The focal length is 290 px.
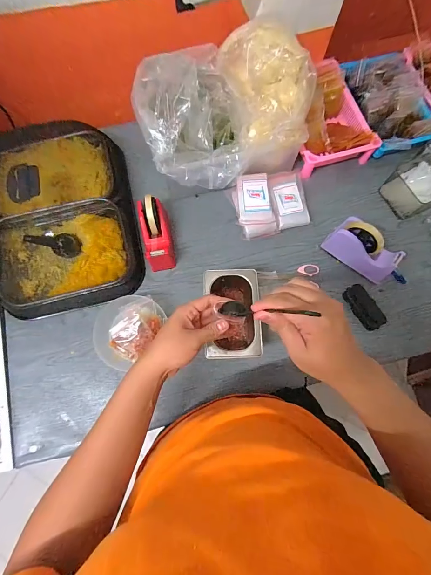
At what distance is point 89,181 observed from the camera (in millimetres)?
689

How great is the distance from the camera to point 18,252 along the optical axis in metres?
0.68

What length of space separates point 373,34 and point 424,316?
0.80 m

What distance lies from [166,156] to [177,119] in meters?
0.07

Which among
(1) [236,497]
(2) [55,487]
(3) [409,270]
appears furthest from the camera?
(3) [409,270]

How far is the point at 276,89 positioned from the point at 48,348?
0.77 meters

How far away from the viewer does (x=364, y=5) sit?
0.78 meters

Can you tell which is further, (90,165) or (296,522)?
(90,165)

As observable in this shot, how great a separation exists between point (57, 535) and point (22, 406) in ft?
1.21

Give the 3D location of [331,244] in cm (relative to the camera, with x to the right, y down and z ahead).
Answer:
(27.6, -10.2, 67.8)

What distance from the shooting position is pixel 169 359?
0.41 m

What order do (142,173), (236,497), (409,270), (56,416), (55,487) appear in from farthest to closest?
(142,173)
(409,270)
(56,416)
(55,487)
(236,497)

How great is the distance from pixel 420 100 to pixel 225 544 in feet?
3.41

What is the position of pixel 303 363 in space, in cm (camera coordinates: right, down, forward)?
(9.8, 8.5, 31.8)

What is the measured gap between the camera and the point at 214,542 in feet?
0.68

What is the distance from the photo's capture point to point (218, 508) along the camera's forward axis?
23.8 centimetres

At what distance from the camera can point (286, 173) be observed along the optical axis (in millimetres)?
723

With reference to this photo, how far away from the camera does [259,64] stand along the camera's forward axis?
2.064ft

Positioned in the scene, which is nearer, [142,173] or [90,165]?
[90,165]

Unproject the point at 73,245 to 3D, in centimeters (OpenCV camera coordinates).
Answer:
(-34.1, -10.1, 68.4)

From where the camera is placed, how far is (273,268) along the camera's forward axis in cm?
69.2

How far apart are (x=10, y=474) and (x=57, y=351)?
1.84 metres
